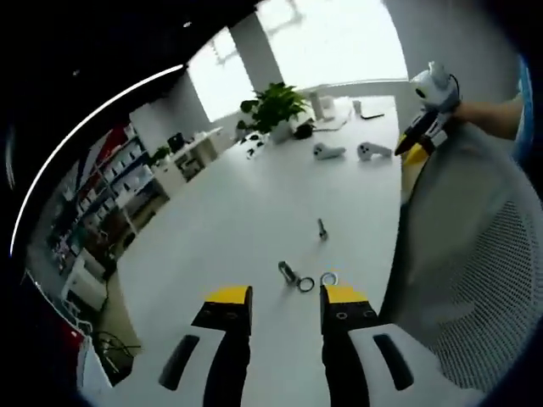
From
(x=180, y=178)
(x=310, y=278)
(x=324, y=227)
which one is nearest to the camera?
(x=310, y=278)

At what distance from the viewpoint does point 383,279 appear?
0.276 meters

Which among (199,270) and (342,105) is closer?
(199,270)

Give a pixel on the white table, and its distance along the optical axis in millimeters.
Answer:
[254, 203], 613 millimeters

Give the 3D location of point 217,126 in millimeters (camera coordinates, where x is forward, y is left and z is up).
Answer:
(3975, 1629, 1991)

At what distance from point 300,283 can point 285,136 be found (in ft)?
2.987

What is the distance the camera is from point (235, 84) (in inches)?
112.73

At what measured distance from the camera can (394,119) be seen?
0.798 meters

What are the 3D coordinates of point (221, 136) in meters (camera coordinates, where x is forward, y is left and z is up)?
(3.201, 1.197, 1.381)

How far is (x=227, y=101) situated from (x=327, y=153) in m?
3.595

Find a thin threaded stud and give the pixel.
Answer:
[322,228]

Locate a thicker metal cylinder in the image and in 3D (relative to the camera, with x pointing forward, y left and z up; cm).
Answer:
(287,271), at (31.6, -0.8, -12.0)

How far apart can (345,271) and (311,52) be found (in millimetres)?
2763

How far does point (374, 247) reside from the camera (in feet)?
1.099

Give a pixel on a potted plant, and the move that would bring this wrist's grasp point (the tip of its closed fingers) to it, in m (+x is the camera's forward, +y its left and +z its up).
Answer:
(273, 106), offset (0.752, 0.047, 0.598)

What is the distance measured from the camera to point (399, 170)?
1.577 ft

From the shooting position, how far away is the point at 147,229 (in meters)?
0.824

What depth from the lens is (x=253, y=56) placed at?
212.6 cm

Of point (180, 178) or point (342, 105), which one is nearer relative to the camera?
point (342, 105)

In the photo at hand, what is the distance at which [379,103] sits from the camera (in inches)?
44.07

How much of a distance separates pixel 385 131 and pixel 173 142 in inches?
153.19
